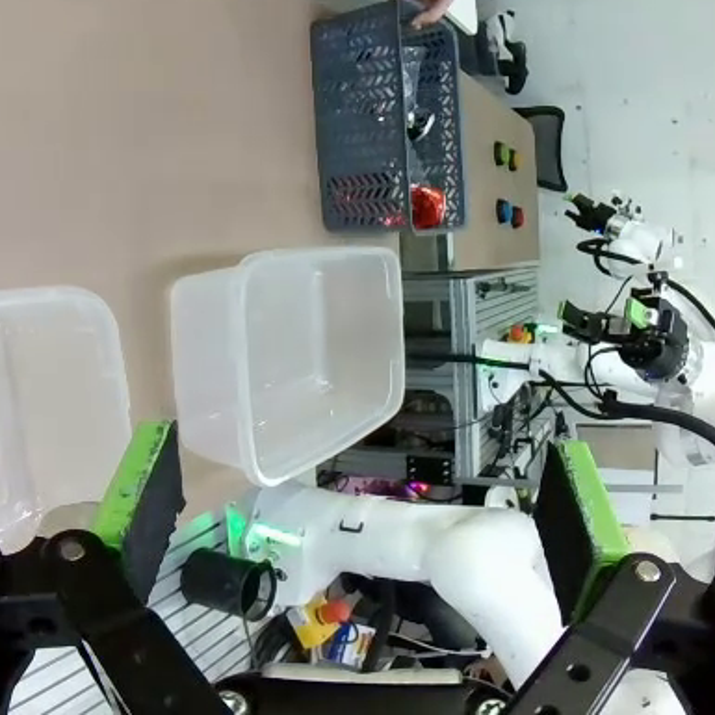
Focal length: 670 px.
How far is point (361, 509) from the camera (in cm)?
88.9
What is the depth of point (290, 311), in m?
0.798
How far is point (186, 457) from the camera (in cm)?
63.4
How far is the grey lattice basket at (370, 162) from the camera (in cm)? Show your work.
True size ≈ 27.0 cm
Opposite edges: (381, 4), (394, 227)
Size in the image = sqrt((394 - 381)^2 + (227 - 4)^2) = 223 px
Distance = focal length * true size / size in the image = 670 * 27.0 / 223 = 81.1 cm
